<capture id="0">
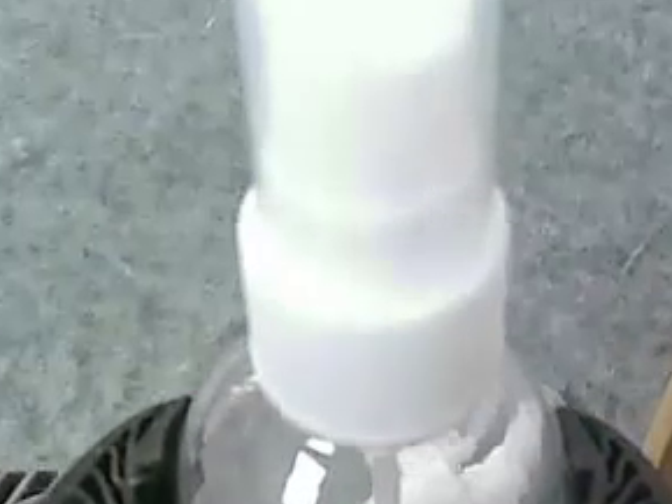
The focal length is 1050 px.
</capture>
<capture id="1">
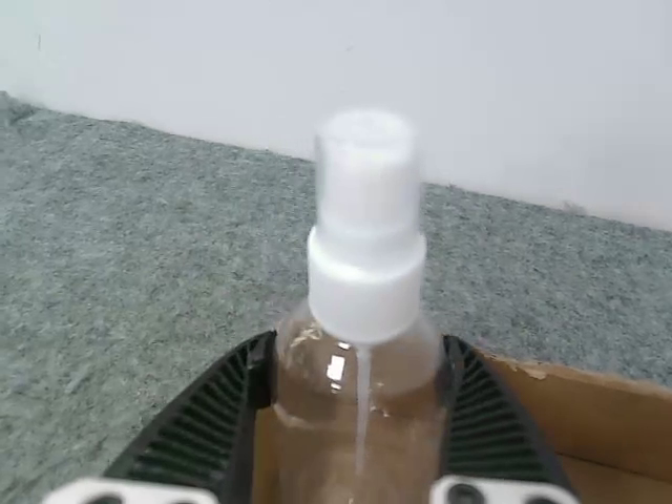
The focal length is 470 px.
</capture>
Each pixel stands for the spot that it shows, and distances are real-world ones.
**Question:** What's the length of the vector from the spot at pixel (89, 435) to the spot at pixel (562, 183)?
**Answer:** 34.3 cm.

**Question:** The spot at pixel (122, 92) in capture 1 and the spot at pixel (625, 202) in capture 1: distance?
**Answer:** 42.1 cm.

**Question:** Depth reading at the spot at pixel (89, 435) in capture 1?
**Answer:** 21.4 cm.

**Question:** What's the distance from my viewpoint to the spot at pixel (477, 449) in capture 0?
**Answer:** 11.1 cm.

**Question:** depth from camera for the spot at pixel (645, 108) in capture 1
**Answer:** 30.8 cm.

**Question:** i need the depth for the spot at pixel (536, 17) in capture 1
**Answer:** 29.2 cm.

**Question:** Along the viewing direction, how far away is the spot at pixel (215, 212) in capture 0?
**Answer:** 35.8 cm.

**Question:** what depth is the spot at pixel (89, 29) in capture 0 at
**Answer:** 41.1 cm.

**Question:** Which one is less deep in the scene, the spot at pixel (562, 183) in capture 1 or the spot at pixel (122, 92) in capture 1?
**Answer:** The spot at pixel (562, 183) in capture 1.

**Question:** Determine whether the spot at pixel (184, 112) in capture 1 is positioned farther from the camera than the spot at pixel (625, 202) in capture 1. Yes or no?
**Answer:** Yes.

